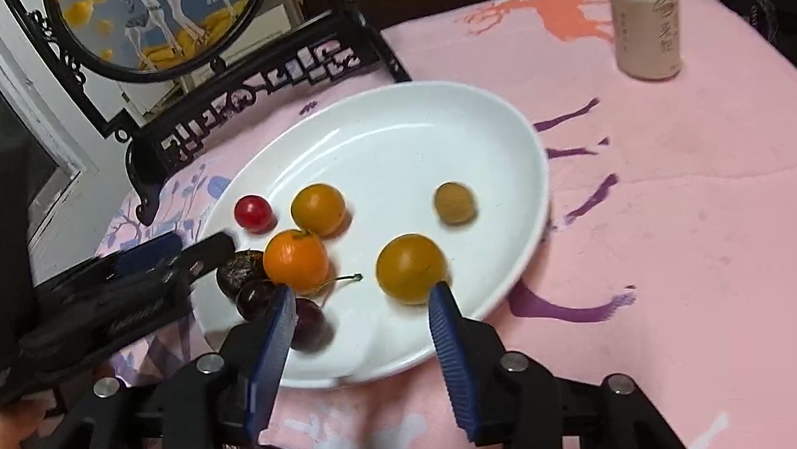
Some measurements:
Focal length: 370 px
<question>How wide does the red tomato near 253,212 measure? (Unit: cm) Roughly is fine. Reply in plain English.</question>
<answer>From the image, the width of the red tomato near 253,212 is estimated at 3 cm.</answer>
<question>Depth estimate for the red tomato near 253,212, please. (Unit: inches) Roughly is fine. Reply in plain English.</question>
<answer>Looking through the camera, the red tomato near 253,212 is about 11 in away.</answer>
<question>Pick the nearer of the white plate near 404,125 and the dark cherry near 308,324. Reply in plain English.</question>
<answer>Of the white plate near 404,125 and the dark cherry near 308,324, nearest the camera position is the dark cherry.</answer>
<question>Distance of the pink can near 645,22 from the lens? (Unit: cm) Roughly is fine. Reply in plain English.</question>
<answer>Looking through the camera, the pink can near 645,22 is about 20 cm away.</answer>
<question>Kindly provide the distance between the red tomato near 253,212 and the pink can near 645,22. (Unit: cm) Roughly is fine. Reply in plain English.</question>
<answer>The straight-line distance between the red tomato near 253,212 and the pink can near 645,22 is 34 cm.</answer>
